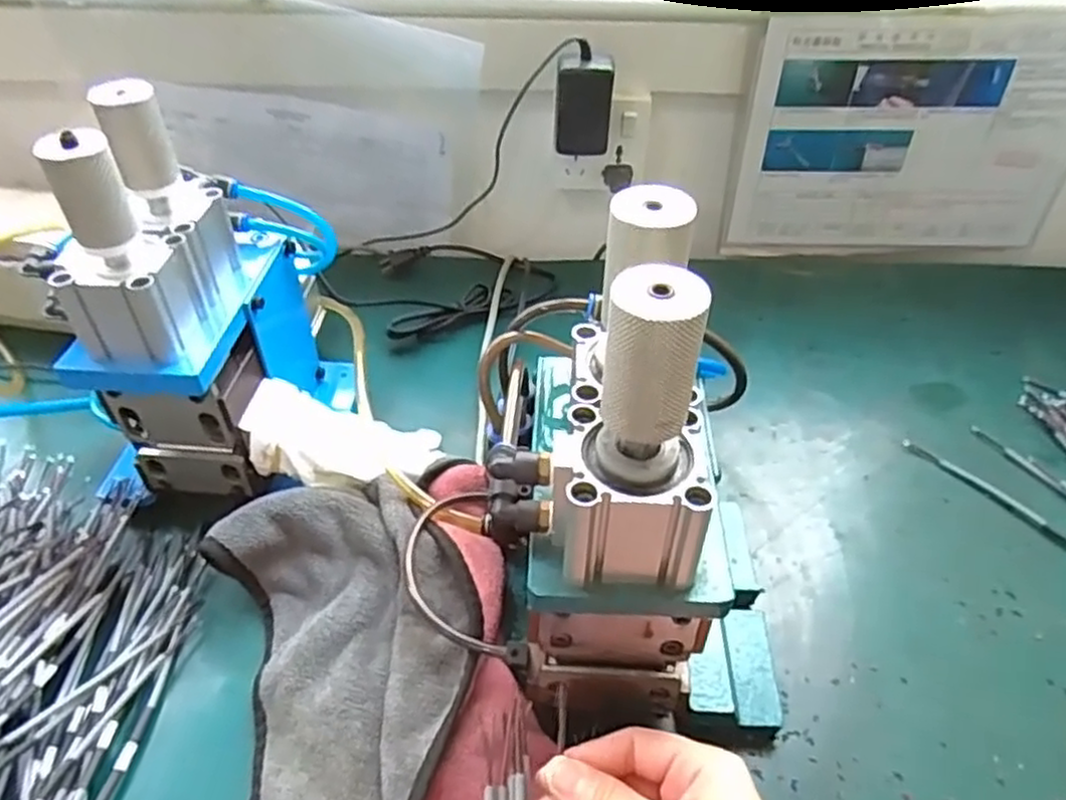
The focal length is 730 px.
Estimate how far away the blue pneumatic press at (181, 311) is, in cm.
46.1
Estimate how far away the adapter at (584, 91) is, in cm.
62.7
